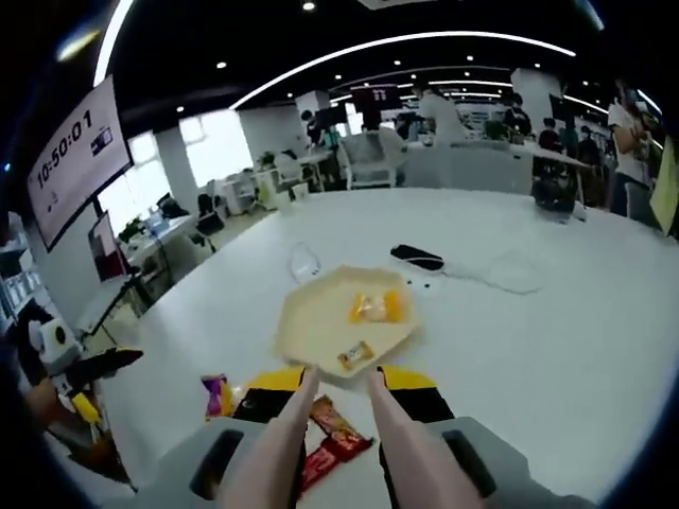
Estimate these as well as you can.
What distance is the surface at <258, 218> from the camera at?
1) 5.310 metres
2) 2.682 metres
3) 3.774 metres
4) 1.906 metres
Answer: 3)
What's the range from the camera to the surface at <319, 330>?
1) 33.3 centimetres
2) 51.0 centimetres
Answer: 1)
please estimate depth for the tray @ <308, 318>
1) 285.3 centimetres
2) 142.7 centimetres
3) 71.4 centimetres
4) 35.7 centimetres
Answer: 4)
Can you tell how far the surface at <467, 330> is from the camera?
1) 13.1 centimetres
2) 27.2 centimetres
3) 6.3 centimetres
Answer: 2)
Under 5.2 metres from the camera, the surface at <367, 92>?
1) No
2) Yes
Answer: 2)
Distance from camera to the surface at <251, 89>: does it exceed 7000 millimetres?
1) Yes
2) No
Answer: 2)
